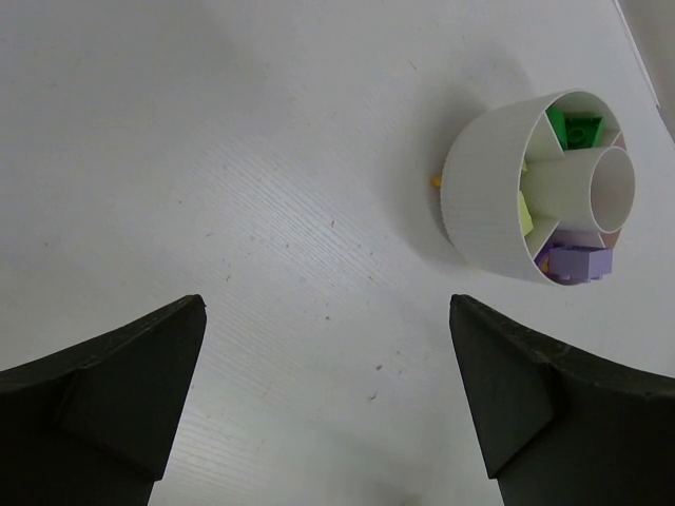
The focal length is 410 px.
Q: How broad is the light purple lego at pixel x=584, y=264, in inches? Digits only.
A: 1.0
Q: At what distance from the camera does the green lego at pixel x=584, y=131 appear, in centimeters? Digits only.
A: 32.9
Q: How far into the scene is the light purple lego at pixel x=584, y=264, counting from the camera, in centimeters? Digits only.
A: 29.5
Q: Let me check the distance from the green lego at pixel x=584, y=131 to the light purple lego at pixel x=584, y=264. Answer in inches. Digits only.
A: 4.5
